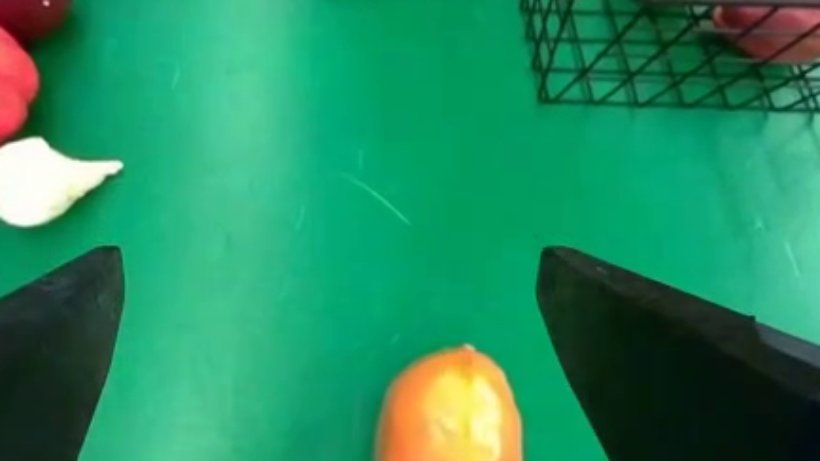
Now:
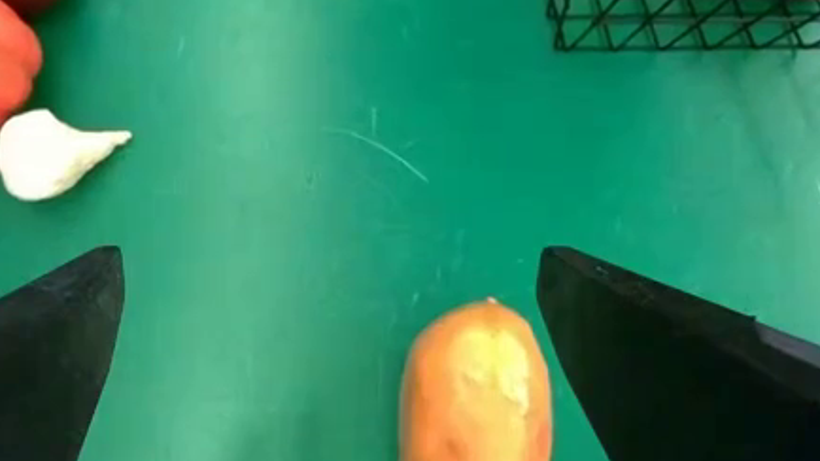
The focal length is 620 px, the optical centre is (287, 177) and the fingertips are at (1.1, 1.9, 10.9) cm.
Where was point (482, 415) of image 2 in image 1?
out of view
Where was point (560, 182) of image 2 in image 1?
[539, 229]
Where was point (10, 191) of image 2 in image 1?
[0, 217]
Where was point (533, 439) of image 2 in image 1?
out of view
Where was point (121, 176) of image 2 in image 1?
[111, 205]
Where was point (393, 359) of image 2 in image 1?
[371, 399]
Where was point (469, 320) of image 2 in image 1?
[445, 365]
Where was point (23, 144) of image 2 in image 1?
[16, 171]
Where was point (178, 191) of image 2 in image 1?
[166, 222]
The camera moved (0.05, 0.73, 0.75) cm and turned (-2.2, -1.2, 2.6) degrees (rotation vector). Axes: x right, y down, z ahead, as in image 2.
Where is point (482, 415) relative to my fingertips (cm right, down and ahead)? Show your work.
In image 1: out of view, so can't triangulate
Depth by eye ≈ 22.6 cm
Right of the camera = (x - centre x) × depth / focal length = (482 - 287) × 22.6 / 620 = 7.1 cm
Down from the camera = (y - centre y) × depth / focal length = (415 - 177) × 22.6 / 620 = 8.7 cm
Offset = (right, down, depth) - fingertips = (7.1, 8.7, 22.6) - (1.1, 1.9, 10.9) = (6.0, 6.8, 11.7) cm
If I closed now, would that point be between the fingertips? no
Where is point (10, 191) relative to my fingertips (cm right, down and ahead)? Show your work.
In image 1: (0, 217)
Lens distortion: small
With the camera's turn undone = (0, 217) rotated by (2.2, 1.2, -2.6) degrees = (18, 205)
Parallax in y = 205 - 191 = 14 px
Pixels from centre = 205 - 177 = 28 px
Depth = (focal length × move down - pixels from centre × move ahead) / parallax = (620 × 0.73 - 28 × 0.75) / 14 = (452.6 - 21) / 14 = 431.6 / 14 = 30.8 cm
Right of the camera = (x - centre x) × depth / focal length = (10 - 287) × 30.8 / 620 = -13.8 cm
Down from the camera = (y - centre y) × depth / focal length = (191 - 177) × 30.8 / 620 = 0.7 cm
Offset = (right, down, depth) - fingertips = (-13.8, 0.7, 30.8) - (1.1, 1.9, 10.9) = (-14.9, -1.2, 19.9) cm
If I closed now, would that point be between the fingertips? no
